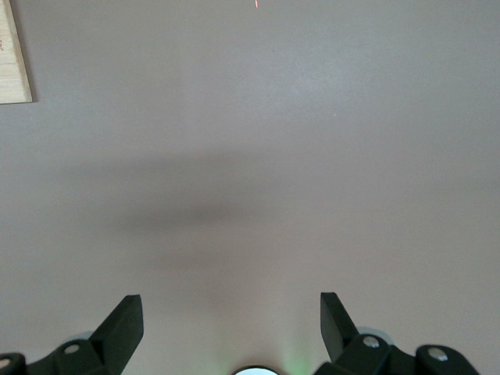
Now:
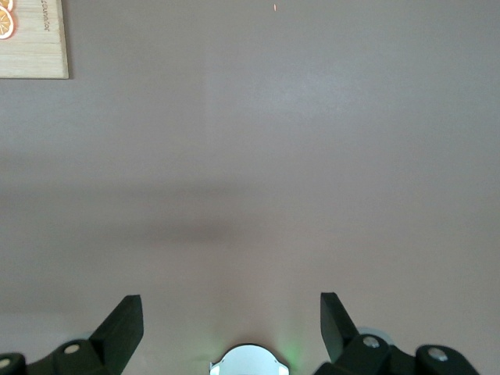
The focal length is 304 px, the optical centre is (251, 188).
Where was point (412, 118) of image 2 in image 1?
[418, 119]
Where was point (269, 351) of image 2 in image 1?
[275, 372]
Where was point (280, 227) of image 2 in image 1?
[279, 246]
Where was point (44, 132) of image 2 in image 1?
[14, 162]
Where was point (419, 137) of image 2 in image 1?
[426, 139]
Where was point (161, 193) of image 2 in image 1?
[147, 218]
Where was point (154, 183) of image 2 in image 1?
[138, 209]
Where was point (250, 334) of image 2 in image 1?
[254, 355]
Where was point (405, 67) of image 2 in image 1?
[408, 62]
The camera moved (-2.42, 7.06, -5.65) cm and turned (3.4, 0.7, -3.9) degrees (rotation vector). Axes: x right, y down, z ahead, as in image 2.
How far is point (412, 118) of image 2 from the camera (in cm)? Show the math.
Match in image 1: (418, 119)
Lens distortion: small
With the camera's turn undone = (418, 119) rotated by (-3.4, -0.7, 3.9) degrees = (415, 149)
Disparity in y = 149 - 118 = 31 px
Pixels from centre = 149 - 188 = -39 px
Depth = (focal length * move down - pixels from centre * move ahead) / disparity = (304 * 7.06 - (-39) * (-5.65)) / 31 = (2146.24 - 220.35) / 31 = 1925.89 / 31 = 62.1 cm
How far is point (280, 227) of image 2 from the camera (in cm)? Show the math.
Match in image 1: (279, 246)
Lens distortion: small
With the camera's turn undone = (279, 246) rotated by (-3.4, -0.7, 3.9) degrees = (271, 267)
Disparity in y = 267 - 227 = 40 px
Pixels from centre = 267 - 188 = 79 px
Depth = (focal length * move down - pixels from centre * move ahead) / disparity = (304 * 7.06 - 79 * (-5.65)) / 40 = (2146.24 - (-446.35)) / 40 = 2592.59 / 40 = 64.8 cm
